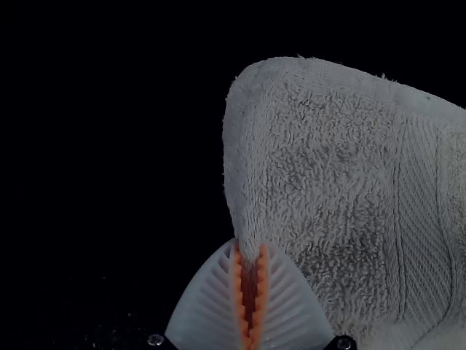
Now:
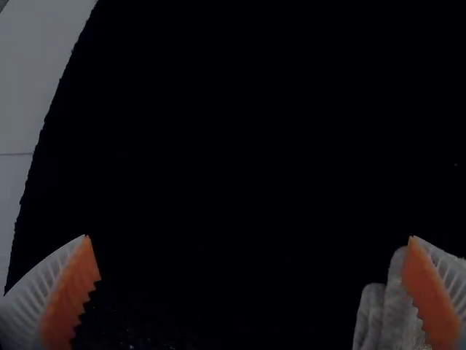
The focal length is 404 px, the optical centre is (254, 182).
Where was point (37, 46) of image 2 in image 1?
out of view
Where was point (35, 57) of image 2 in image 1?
out of view
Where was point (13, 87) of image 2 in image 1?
out of view
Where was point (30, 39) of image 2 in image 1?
out of view
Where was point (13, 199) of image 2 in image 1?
out of view
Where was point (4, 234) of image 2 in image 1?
out of view
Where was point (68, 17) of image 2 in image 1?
out of view
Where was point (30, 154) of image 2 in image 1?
out of view
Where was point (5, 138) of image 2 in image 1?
out of view
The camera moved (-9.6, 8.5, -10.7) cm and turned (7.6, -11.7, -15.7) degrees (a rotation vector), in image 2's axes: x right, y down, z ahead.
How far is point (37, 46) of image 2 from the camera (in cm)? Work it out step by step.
Same point in image 1: out of view, so can't triangulate
Depth ≈ 36.6 cm
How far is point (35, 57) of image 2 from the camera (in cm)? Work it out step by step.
Same point in image 1: out of view, so can't triangulate
Depth ≈ 35.8 cm
